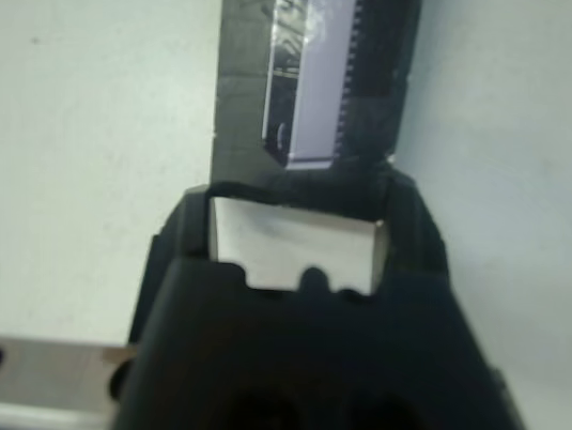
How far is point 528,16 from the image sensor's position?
4.40 inches

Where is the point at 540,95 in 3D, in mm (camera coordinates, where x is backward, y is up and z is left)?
(-111, 43, -92)

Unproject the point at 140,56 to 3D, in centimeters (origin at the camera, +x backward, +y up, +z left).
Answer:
(-15.4, 7.8, 7.1)

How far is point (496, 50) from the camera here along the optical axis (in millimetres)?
115

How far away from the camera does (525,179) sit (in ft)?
0.372

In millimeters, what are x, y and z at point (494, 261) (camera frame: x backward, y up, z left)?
(-117, -17, -78)

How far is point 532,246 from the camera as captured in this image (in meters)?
0.113

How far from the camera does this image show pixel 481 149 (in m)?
0.117

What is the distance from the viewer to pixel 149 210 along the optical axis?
0.510 feet

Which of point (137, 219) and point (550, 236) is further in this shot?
point (137, 219)

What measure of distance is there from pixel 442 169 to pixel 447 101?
0.026 m

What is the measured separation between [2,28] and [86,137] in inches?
3.50

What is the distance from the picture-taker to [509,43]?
0.113m

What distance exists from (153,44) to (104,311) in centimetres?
13.6

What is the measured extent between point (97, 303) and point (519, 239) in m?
0.193

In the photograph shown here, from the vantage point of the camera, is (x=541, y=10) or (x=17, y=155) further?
(x=17, y=155)

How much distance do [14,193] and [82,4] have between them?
0.355 ft

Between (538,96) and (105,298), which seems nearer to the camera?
(538,96)

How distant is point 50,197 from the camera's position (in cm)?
16.9

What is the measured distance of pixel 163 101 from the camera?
152 mm

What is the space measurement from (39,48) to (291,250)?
0.573 feet
